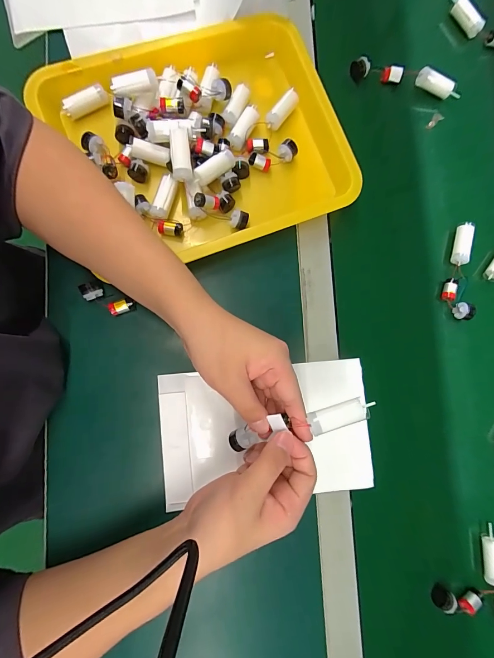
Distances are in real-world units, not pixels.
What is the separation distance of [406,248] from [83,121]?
1.418 feet

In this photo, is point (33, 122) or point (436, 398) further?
point (436, 398)

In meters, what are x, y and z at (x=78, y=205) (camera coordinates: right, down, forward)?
(-0.141, -0.103, 0.279)

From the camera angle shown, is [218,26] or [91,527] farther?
[218,26]

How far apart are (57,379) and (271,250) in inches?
11.00

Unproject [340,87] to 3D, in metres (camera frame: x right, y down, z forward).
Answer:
(0.132, -0.338, 0.451)

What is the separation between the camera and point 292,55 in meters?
0.419

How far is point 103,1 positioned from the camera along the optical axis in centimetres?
41.7

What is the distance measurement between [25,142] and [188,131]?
157 millimetres

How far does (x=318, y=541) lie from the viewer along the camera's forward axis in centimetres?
38.7

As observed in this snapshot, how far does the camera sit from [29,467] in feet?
1.074

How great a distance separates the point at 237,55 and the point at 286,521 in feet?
1.740

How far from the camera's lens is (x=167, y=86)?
1.271 ft

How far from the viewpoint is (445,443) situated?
0.432m

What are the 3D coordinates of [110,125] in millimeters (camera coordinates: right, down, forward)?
(-168, -251, 409)

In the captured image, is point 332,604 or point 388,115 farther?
point 388,115

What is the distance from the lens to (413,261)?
418mm

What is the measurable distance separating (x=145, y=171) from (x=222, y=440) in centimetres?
32.5

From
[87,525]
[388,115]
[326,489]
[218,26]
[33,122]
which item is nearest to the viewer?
[33,122]

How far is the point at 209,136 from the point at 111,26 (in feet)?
0.659

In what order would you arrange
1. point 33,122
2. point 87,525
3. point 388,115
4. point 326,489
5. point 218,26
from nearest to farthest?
point 33,122
point 87,525
point 326,489
point 218,26
point 388,115

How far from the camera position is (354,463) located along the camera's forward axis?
0.367m

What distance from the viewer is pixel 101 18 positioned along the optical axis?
42.0cm
